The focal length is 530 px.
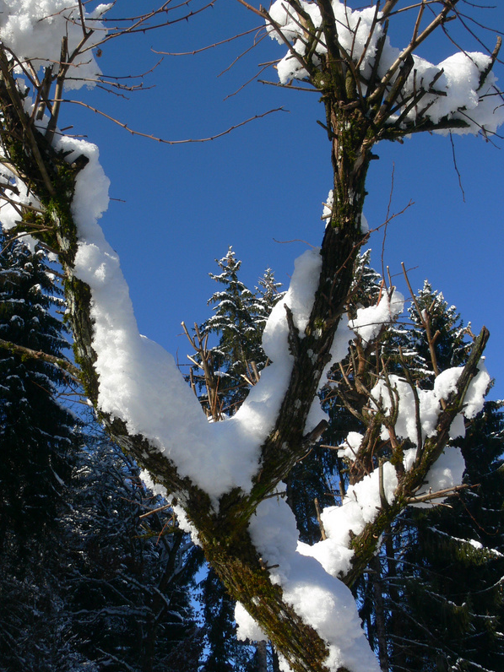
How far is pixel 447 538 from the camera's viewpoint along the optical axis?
11989 millimetres

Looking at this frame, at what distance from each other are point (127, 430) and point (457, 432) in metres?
2.59

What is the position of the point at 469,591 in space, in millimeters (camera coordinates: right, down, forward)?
(4693, 5506, 12241)

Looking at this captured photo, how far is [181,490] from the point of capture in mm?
2361

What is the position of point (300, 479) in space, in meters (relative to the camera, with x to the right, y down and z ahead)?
(1.12, 3.37, 12.97)

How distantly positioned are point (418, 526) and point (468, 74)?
11.1 metres

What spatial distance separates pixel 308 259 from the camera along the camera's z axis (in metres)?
2.71

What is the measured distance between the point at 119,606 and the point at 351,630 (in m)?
12.5

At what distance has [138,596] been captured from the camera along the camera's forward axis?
1430 cm

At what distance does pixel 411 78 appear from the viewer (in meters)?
2.88

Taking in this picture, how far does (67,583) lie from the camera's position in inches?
567

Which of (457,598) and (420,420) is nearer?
(420,420)

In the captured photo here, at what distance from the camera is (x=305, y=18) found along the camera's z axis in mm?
2705

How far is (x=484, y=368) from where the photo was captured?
394 centimetres

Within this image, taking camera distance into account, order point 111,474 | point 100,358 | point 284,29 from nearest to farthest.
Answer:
point 100,358
point 284,29
point 111,474

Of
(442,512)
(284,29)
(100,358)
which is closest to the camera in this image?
(100,358)

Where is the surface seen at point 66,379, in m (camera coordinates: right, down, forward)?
(-4.04, 0.94, 11.40)

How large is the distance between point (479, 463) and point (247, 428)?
504 inches

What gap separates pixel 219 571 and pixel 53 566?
13.0 metres

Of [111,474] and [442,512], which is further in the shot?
[111,474]

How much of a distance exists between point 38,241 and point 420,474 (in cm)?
282

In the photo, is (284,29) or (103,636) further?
(103,636)

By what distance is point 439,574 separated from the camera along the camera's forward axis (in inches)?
489
